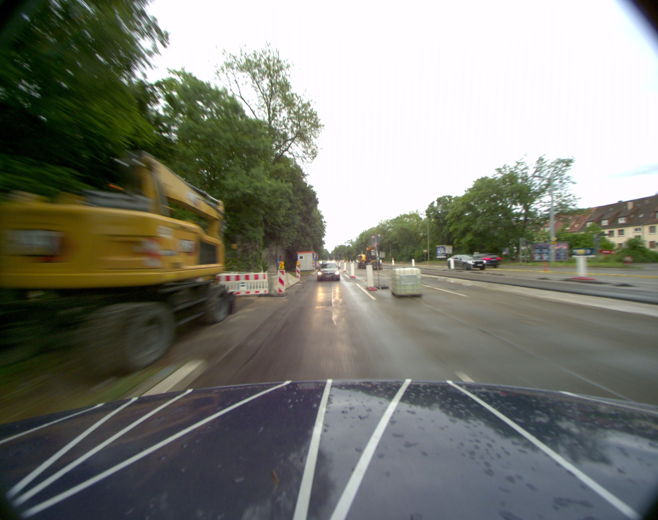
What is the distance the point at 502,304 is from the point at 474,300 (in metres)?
0.99

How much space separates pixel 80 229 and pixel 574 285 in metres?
17.8

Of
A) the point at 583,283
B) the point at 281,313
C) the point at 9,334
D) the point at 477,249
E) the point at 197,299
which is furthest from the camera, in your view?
the point at 477,249

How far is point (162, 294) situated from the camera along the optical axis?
4.86 metres

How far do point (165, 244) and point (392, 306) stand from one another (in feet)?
22.7

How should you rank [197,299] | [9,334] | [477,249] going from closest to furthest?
1. [9,334]
2. [197,299]
3. [477,249]

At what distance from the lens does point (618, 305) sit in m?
7.26

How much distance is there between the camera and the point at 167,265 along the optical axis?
4.23 meters

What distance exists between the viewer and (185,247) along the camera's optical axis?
4.62 meters

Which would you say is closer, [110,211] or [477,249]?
[110,211]

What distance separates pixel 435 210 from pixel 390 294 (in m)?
45.7

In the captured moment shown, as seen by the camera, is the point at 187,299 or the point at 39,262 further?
the point at 187,299

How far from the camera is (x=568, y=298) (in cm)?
875

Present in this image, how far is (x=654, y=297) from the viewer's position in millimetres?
7787

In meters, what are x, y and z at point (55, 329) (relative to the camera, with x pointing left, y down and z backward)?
(3.74, 0.95, -3.21)

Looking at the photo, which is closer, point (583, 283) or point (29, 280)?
point (29, 280)

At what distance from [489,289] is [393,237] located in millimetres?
67995

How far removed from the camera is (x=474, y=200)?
3718 centimetres

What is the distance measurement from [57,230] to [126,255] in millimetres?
806

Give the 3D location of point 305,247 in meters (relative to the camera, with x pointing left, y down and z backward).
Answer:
(4.04, -2.12, -41.14)

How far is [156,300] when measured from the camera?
12.8ft

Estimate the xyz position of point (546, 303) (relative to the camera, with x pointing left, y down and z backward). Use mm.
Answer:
(-7270, 1468, -7703)

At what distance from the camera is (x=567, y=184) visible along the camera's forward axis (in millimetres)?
33913
